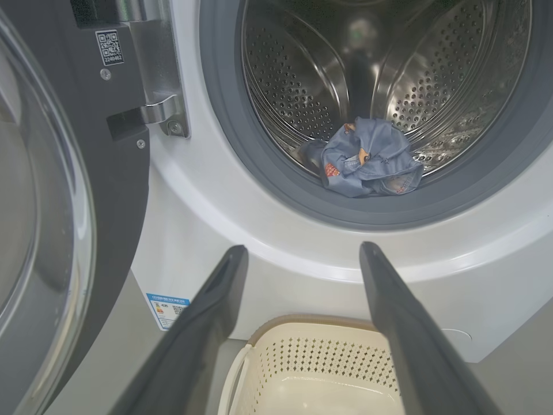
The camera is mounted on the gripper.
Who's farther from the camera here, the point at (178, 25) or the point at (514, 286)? The point at (514, 286).
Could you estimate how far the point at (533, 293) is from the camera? 13.0 inches.
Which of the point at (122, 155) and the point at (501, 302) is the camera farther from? The point at (501, 302).
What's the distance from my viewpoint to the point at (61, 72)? 6.4 inches.
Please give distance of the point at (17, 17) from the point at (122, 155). 3.9 inches.
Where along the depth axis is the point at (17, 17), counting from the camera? 5.3 inches.
